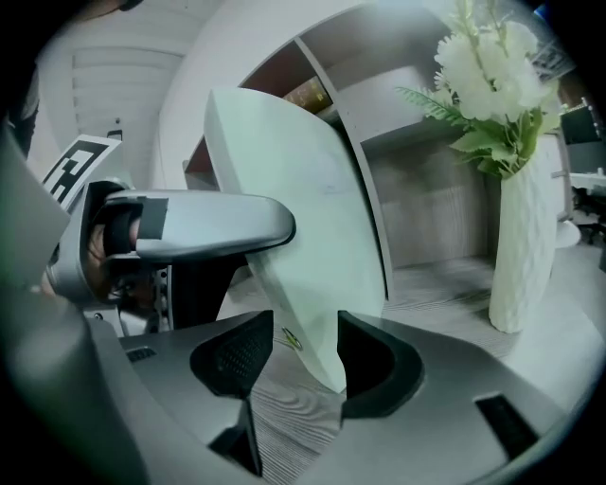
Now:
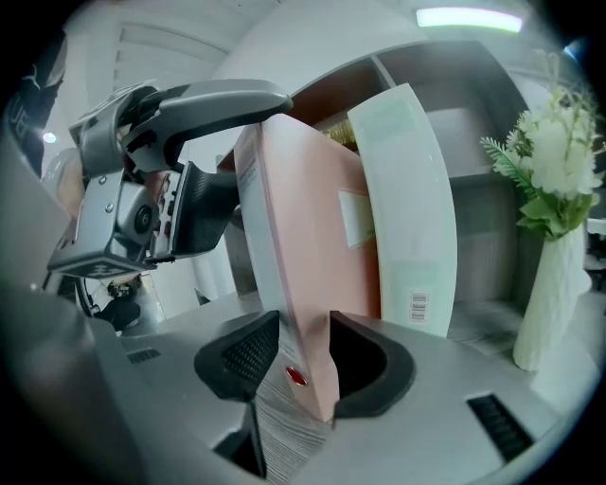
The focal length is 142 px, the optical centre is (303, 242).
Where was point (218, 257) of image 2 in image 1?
hidden
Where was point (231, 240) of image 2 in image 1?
hidden
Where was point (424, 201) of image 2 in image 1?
[289, 163]
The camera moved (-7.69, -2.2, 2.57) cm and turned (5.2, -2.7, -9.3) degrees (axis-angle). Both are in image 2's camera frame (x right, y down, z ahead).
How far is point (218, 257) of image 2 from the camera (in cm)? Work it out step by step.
Match in image 1: hidden, so can't triangulate
Depth ≈ 94.0 cm
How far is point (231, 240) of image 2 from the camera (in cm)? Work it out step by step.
Match in image 1: hidden, so can't triangulate
Depth ≈ 53.2 cm
